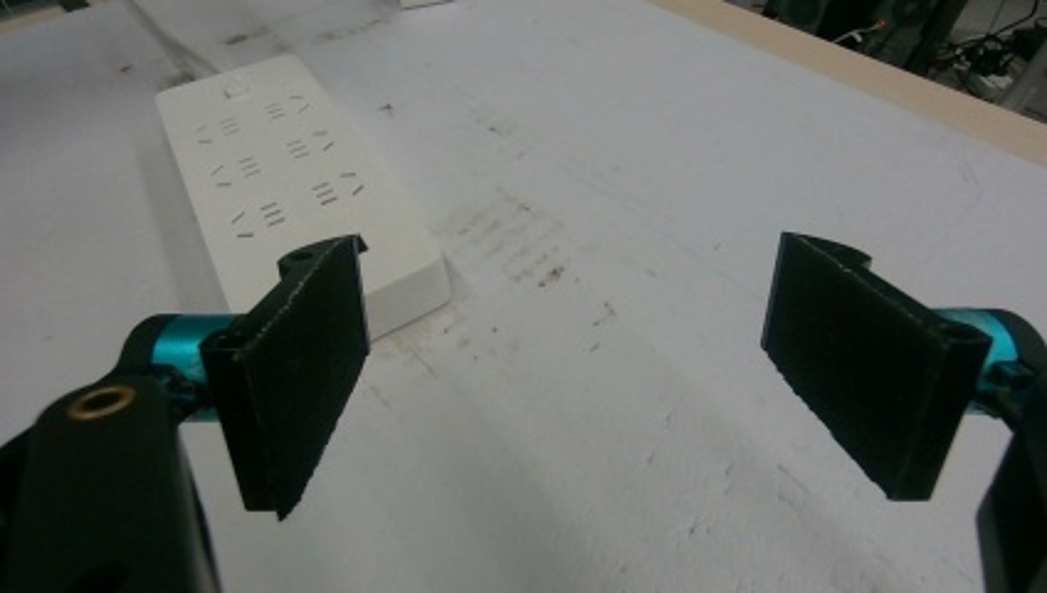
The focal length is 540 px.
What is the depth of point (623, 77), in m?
0.370
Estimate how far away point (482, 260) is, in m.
0.265
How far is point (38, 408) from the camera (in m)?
0.219
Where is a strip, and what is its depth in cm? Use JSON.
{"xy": [290, 174], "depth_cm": 26.3}
